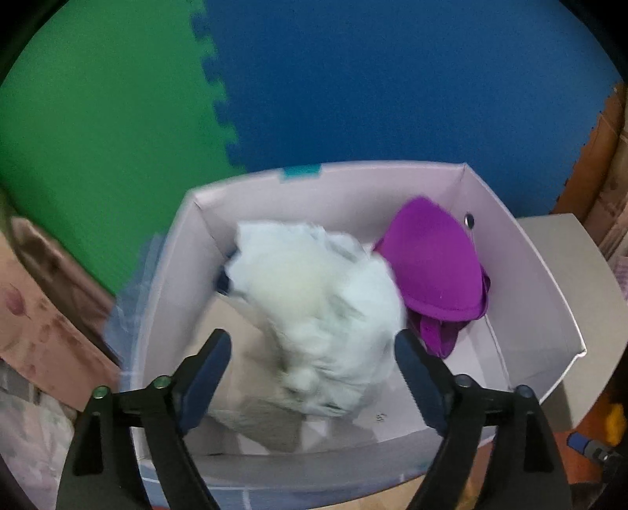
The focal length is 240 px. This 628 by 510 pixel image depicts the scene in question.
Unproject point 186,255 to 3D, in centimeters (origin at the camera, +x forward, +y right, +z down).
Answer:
(18.5, -10.7, -1.0)

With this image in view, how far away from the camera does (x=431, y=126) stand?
335 millimetres

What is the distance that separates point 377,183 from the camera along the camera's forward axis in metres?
0.23

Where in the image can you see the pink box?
(541, 298)

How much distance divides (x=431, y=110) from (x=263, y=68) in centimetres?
27.6

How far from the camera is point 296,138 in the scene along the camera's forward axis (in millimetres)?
346

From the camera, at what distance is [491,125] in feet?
1.04

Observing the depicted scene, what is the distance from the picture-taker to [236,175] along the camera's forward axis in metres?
0.38

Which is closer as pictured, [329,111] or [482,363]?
[482,363]

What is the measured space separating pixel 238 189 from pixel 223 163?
7.50 inches

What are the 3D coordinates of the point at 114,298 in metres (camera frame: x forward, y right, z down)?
(0.463, -0.510, 0.081)

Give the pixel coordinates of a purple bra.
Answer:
(432, 266)

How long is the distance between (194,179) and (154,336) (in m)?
0.33

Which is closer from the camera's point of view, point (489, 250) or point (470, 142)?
point (489, 250)

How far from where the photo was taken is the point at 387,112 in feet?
1.04

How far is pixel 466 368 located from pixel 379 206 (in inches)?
7.68

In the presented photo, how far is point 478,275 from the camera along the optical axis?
0.17 meters

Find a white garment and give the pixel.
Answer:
[322,314]

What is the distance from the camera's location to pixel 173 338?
148mm

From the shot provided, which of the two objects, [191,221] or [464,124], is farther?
[464,124]
